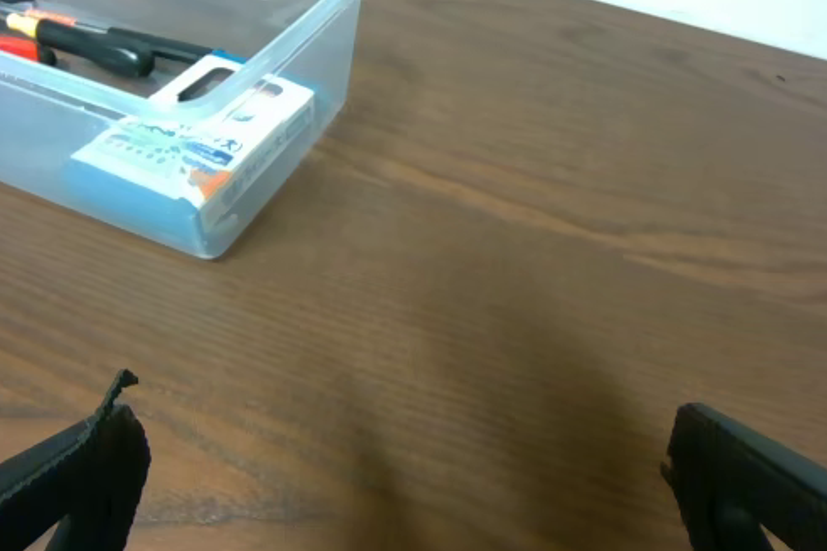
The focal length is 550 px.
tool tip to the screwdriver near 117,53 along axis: 30 centimeters.
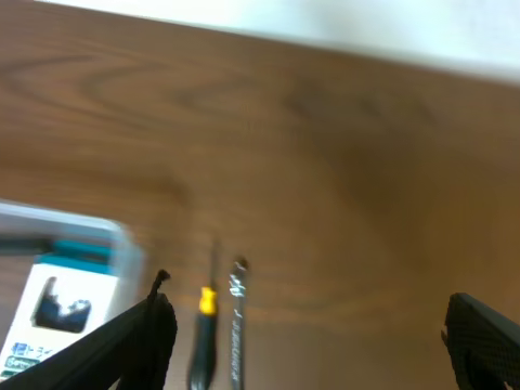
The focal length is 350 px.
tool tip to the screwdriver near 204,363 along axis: 17 centimeters.
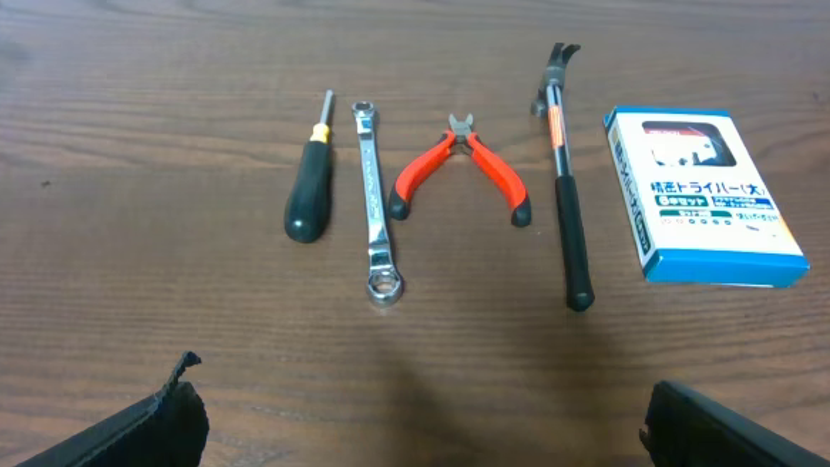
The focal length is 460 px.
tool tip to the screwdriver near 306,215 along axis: 17 centimeters.
